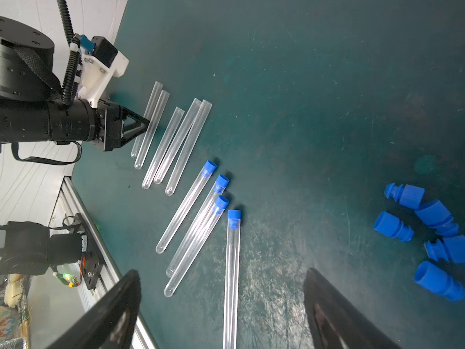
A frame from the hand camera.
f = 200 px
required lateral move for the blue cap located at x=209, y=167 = left
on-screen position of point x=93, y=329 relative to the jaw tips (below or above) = below
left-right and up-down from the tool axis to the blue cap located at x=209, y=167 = left 1.3 cm, then down 2.9 cm
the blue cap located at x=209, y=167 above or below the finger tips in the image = above
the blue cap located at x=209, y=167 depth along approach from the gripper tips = 18.0 cm
